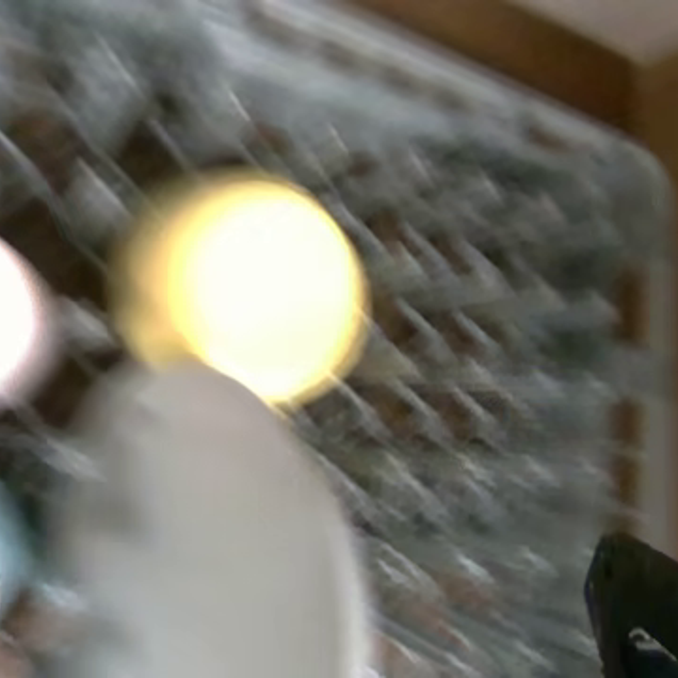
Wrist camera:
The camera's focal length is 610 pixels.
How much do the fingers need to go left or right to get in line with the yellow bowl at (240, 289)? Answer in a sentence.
To line the gripper up with the yellow bowl, it needs to move 2.0 centimetres left.

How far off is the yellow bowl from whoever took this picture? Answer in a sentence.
Measured from the camera, the yellow bowl is 27.0 centimetres away.

